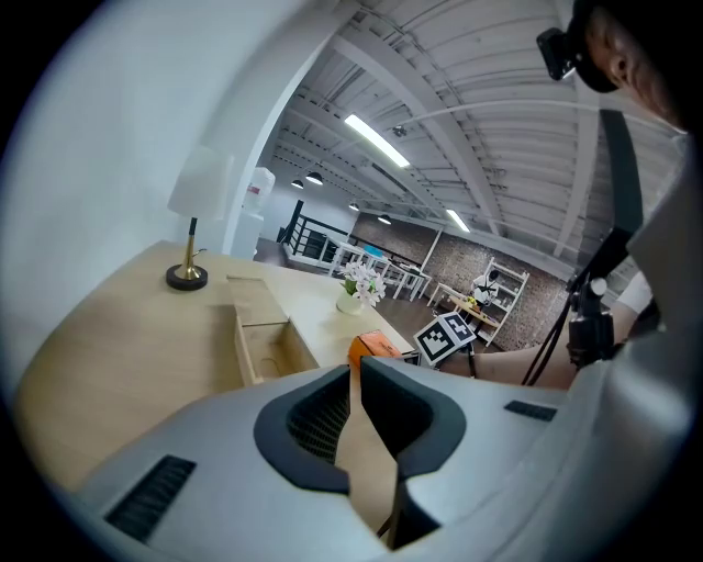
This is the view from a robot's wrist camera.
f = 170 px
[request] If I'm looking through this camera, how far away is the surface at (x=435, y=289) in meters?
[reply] Looks like 4.33 m.
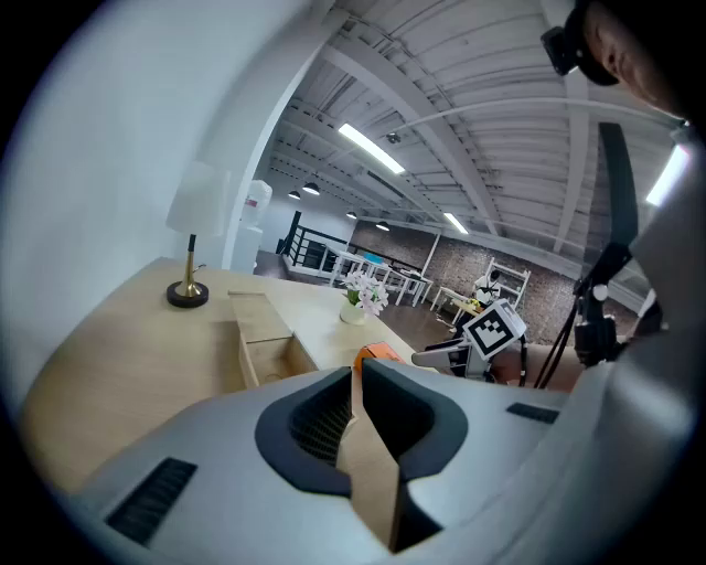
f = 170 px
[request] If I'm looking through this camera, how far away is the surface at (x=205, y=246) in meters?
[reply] Looks like 0.76 m.
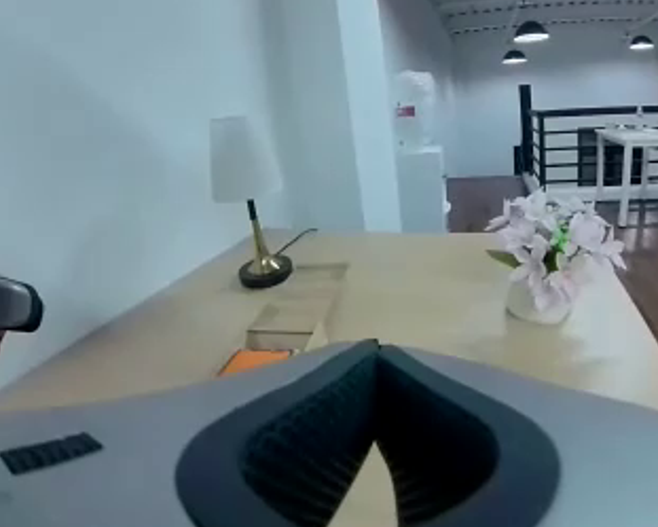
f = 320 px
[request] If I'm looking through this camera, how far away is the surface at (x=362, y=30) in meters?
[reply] Looks like 1.12 m.
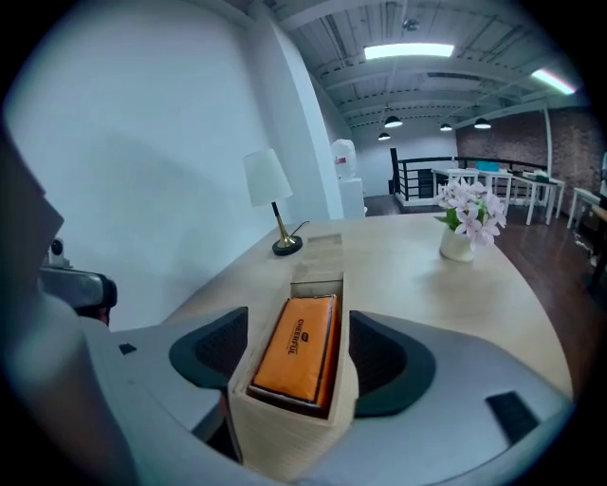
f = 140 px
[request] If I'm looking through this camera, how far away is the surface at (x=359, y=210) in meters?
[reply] Looks like 1.57 m.
